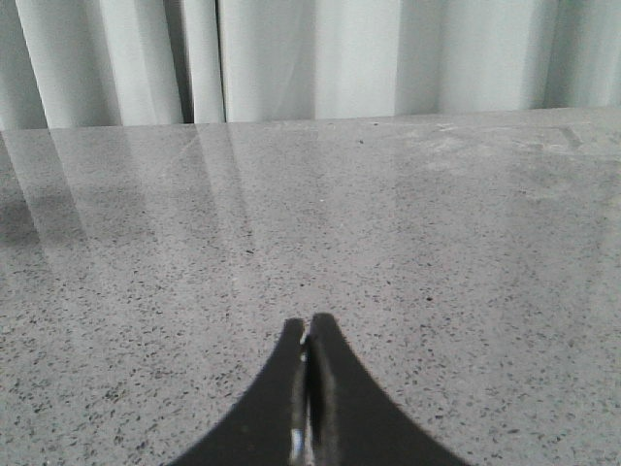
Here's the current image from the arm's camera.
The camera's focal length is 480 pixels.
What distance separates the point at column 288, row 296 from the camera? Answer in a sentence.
The camera is separated from the point at column 288, row 296 by 0.281 metres.
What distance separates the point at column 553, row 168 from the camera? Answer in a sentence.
The camera is separated from the point at column 553, row 168 by 0.442 metres.
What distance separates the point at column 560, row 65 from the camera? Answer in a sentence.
The camera is separated from the point at column 560, row 65 by 0.631 metres.
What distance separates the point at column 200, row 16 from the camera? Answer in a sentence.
The camera is separated from the point at column 200, row 16 by 0.593 metres.
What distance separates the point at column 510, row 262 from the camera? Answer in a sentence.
The camera is separated from the point at column 510, row 262 by 0.301 metres.
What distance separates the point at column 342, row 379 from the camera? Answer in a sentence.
The camera is separated from the point at column 342, row 379 by 0.084 metres.
